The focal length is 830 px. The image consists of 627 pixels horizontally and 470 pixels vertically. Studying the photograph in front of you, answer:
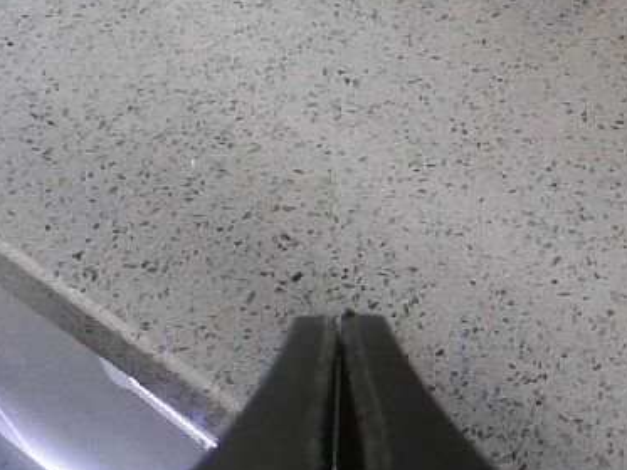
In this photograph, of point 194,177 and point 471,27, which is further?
point 471,27

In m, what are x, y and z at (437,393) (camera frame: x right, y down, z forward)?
(0.035, 0.044, 0.233)

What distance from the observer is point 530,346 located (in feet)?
0.79

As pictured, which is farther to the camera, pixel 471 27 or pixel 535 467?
pixel 471 27

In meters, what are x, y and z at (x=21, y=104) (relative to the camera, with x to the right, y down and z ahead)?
(-0.098, -0.044, 0.278)

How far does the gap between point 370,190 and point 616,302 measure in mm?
82

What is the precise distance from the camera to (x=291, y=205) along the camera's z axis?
0.26m

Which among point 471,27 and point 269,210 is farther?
point 471,27

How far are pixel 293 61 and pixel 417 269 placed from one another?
0.09 m

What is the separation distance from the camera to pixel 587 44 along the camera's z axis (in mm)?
308

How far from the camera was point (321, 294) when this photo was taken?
24.6 centimetres

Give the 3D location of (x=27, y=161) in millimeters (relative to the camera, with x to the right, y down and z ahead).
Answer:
(-91, -23, 266)

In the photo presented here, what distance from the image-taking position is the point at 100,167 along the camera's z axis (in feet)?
0.88

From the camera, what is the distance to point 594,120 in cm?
28.9

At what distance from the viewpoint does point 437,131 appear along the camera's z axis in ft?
0.92

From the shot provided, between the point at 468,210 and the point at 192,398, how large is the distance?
0.338ft

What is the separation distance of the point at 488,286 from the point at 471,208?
2.8cm

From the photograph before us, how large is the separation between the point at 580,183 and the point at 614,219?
0.02 meters

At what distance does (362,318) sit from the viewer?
0.12 meters

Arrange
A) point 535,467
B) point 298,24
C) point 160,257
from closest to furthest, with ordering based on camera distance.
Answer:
point 535,467, point 160,257, point 298,24

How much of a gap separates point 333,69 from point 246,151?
48mm

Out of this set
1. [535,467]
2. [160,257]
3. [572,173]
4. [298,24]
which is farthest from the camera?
[298,24]

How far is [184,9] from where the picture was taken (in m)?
0.30
